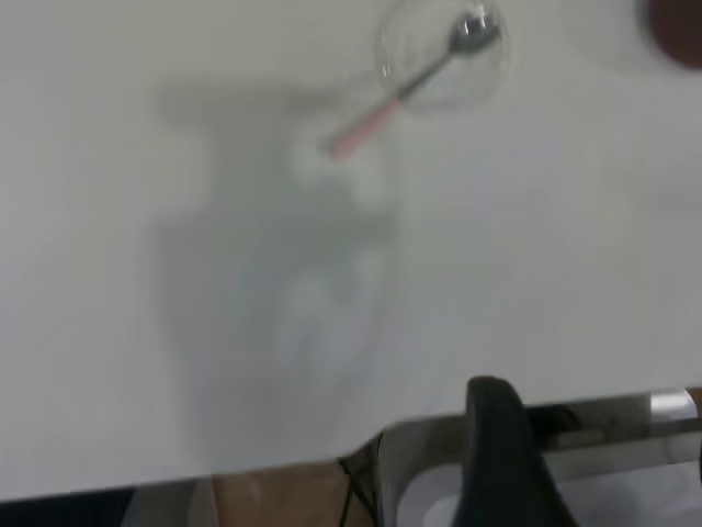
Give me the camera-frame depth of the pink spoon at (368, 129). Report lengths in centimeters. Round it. About 46 centimeters from the camera.
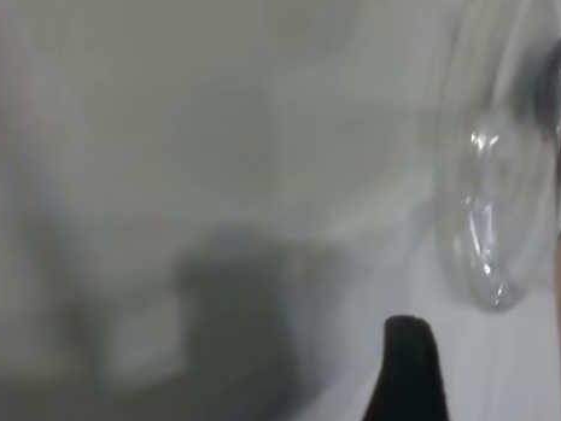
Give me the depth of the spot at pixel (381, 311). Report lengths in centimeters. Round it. About 15 centimeters from the camera.
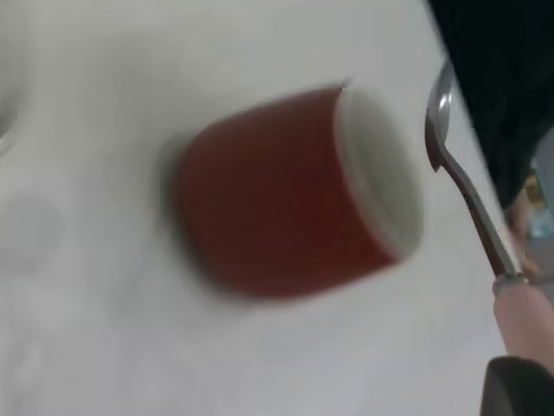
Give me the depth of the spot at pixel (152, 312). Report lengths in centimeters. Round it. About 31 centimeters from the camera.
